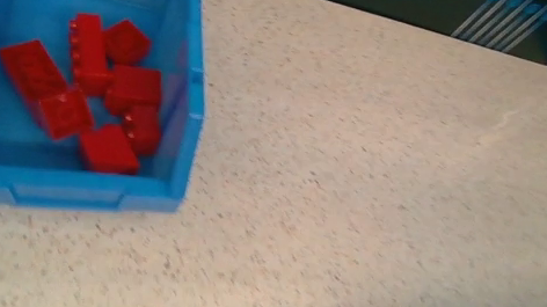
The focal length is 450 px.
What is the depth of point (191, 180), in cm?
39.6
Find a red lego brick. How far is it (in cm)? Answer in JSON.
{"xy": [126, 45], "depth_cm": 39.5}
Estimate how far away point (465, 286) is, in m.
0.48
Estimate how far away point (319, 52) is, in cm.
53.7
